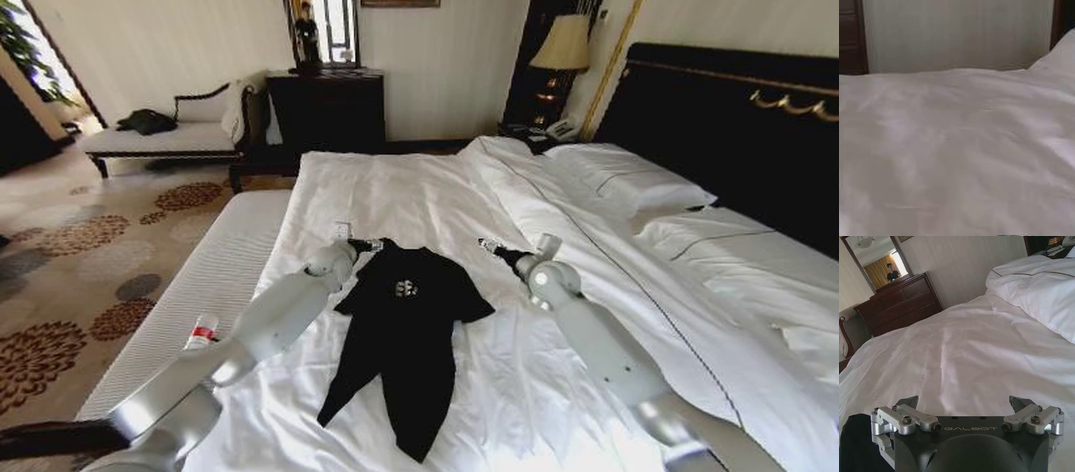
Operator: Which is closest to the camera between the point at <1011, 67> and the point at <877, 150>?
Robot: the point at <877, 150>
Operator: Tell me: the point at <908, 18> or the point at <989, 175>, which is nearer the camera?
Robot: the point at <989, 175>
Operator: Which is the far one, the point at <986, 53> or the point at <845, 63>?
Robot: the point at <986, 53>
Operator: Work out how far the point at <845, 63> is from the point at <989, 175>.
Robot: ~2.23 m
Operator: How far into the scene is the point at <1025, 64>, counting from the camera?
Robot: ~3.60 m
